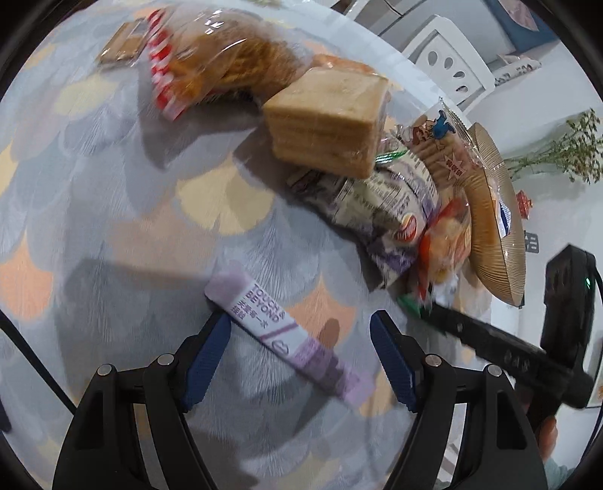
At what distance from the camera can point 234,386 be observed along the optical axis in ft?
0.354

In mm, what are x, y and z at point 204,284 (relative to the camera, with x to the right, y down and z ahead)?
(-48, 16, 110)

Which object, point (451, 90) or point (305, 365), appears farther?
point (451, 90)

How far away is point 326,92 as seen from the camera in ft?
0.329

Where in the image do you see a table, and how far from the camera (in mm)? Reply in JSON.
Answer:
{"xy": [112, 210], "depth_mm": 91}

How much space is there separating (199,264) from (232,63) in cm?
10.5

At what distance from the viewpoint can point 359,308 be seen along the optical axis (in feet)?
0.503

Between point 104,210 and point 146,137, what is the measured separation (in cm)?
4.9

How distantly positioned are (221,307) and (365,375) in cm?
11.6

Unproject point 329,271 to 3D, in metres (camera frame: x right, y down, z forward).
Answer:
(0.019, 0.012, 0.146)

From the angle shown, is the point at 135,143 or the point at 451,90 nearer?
the point at 135,143

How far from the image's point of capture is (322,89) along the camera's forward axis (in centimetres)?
10.2

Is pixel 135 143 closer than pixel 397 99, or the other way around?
pixel 135 143

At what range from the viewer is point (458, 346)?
224mm

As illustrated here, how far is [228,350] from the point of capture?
11.0 cm

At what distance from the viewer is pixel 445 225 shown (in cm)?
14.1

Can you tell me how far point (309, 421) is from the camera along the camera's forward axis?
0.124 meters
